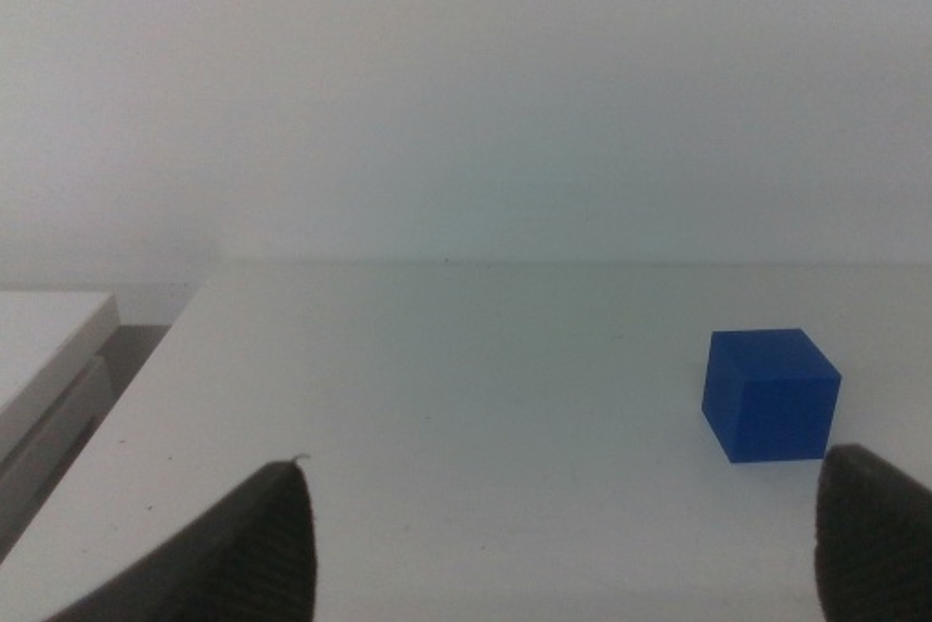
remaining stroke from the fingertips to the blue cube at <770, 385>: 26.6 centimeters
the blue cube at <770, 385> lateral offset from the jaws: right by 11.1 centimeters
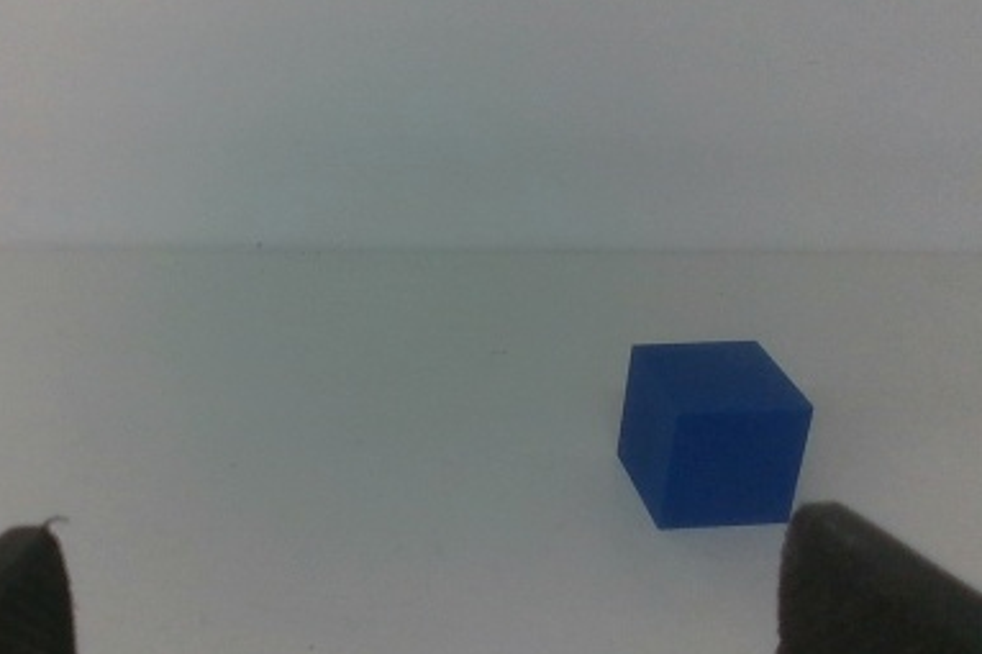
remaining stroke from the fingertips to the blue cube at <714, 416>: 26.5 centimeters
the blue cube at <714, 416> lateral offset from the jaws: right by 11.1 centimeters
